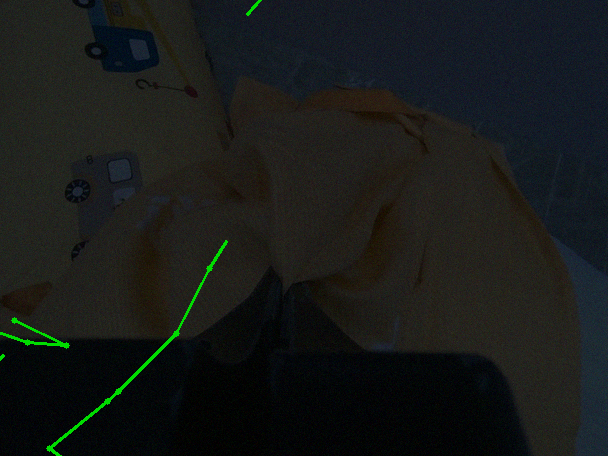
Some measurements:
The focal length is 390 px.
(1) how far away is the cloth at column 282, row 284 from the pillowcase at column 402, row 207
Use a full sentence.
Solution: The actual distance between the pillowcase at column 402, row 207 and the cloth at column 282, row 284 is close to 4.2 inches.
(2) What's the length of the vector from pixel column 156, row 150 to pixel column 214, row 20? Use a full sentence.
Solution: The estimated distance from pixel column 214, row 20 to pixel column 156, row 150 is 10.4 inches.
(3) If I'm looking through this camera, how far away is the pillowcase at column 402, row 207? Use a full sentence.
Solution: The scene depth at the pillowcase at column 402, row 207 is 8.1 inches.
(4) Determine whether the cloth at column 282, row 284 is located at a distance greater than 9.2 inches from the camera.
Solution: No
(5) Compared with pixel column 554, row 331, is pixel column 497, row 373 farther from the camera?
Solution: No
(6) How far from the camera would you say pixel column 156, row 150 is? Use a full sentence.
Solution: Pixel column 156, row 150 is at a depth of 12.7 inches.
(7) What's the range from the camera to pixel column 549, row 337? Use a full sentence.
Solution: From where the picture was taken, pixel column 549, row 337 is about 8.6 inches away.
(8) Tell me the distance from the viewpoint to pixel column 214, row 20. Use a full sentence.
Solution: The z-distance from the camera to pixel column 214, row 20 is 19.4 inches.
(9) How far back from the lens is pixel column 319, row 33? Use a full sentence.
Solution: Measured from the camera, pixel column 319, row 33 is 19.5 inches away.
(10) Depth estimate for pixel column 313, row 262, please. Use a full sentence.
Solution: From the viewpoint of this photo, pixel column 313, row 262 is 5.7 inches away.
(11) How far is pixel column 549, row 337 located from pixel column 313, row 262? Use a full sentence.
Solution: Going straight from pixel column 549, row 337 to pixel column 313, row 262 covers 6.4 inches.
